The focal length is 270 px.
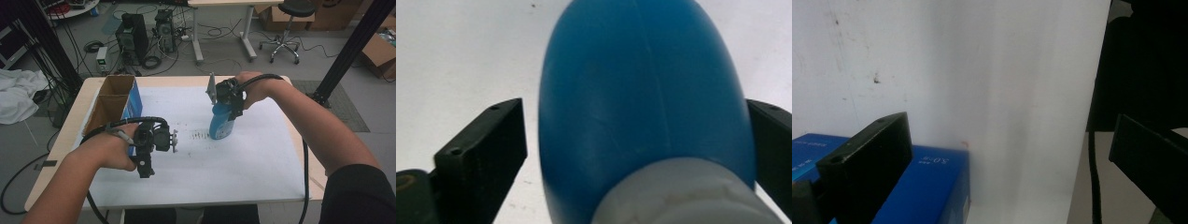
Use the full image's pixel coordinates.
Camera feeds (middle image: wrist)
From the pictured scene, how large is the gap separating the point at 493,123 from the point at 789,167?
3.38 inches

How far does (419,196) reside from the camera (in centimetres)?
6.0

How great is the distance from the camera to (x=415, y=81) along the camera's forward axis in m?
0.211

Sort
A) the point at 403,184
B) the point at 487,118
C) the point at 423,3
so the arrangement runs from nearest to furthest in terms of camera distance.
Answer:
the point at 403,184 < the point at 487,118 < the point at 423,3

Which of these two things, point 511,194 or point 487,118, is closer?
point 487,118

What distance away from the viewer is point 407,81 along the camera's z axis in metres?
0.211

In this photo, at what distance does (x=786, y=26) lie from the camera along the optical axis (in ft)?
0.701

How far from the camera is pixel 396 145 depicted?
22.7 centimetres

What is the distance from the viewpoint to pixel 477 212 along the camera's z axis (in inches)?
2.83

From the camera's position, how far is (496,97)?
0.219 meters

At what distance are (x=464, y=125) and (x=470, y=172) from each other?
173 mm

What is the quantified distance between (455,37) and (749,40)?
0.231m

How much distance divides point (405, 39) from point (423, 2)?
3.1cm

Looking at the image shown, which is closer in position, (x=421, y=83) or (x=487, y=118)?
(x=487, y=118)

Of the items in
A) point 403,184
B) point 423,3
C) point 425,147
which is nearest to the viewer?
point 403,184

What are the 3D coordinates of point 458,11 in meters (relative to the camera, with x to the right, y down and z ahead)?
(-0.098, -0.073, 0.197)

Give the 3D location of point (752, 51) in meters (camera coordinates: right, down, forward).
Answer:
(0.132, -0.051, 0.219)

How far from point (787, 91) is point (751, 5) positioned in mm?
84

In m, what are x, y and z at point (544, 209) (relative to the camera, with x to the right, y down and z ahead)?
(-0.044, 0.088, 0.255)

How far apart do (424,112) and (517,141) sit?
0.160 metres

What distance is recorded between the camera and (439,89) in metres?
0.214

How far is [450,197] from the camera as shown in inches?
2.73

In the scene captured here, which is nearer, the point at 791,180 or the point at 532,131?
the point at 791,180
